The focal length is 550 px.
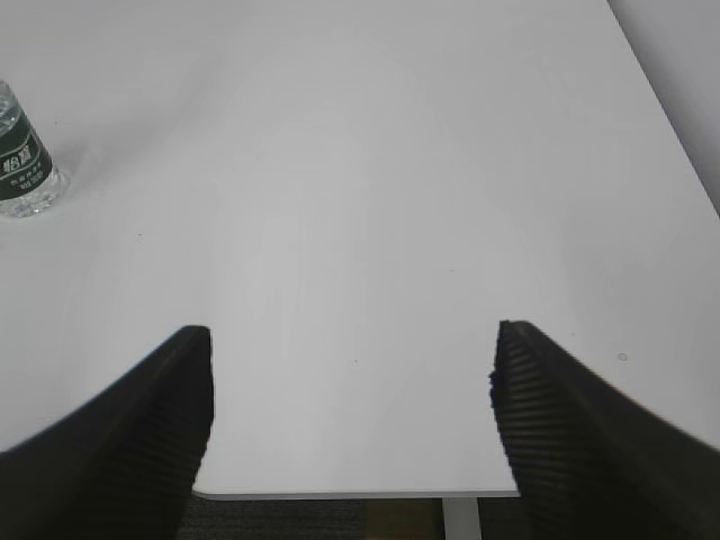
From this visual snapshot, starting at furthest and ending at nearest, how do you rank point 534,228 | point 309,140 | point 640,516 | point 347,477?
point 309,140, point 534,228, point 347,477, point 640,516

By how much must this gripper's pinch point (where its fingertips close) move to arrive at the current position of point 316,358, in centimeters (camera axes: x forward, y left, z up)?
(25.9, 3.0, -5.0)

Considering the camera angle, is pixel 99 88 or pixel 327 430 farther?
pixel 99 88

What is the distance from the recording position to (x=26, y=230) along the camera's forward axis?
0.436 metres

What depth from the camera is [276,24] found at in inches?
24.17

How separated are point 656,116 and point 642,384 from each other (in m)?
0.292

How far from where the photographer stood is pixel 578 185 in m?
0.485

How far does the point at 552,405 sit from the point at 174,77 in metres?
0.548

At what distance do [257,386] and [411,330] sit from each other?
11.3cm

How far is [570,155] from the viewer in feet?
1.660

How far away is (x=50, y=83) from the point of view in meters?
0.541

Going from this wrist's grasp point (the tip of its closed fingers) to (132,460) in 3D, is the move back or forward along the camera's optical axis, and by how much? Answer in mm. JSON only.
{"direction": "back", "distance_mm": 41}

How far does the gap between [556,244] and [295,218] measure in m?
0.212

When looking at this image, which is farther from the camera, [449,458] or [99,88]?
[99,88]

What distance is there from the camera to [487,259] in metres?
0.434

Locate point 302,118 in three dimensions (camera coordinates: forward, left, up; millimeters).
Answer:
(525, 58, 124)

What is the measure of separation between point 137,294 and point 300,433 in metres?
0.161

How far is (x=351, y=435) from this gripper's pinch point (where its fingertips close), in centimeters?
24.6

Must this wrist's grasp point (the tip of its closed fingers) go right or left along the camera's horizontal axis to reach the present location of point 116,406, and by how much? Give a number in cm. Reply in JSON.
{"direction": "left", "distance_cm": 3.6}

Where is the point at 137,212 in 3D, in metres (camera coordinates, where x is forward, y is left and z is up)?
(0.451, 0.183, 0.030)

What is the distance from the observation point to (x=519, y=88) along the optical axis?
0.562 m

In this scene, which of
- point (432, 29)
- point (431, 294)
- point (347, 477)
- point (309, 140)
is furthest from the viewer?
point (432, 29)

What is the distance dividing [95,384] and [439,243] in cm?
26.6

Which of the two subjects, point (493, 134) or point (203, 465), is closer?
point (203, 465)

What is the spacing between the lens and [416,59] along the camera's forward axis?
23.08 inches

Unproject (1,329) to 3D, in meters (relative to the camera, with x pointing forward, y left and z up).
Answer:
(0.385, 0.249, -0.055)

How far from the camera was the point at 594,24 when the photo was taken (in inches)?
25.03
